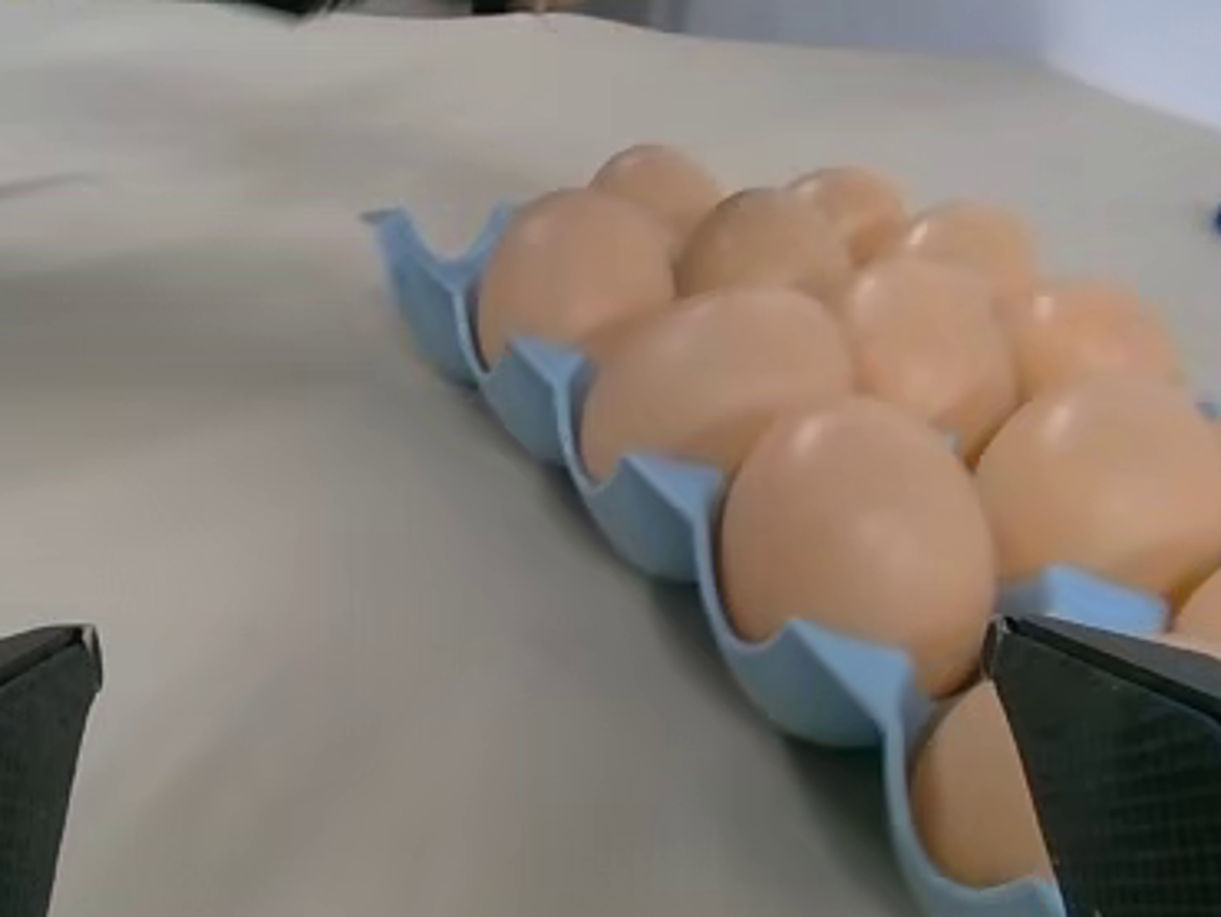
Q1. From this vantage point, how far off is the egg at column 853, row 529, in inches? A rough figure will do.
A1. around 7 in

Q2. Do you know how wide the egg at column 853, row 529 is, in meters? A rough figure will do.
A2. around 0.04 m

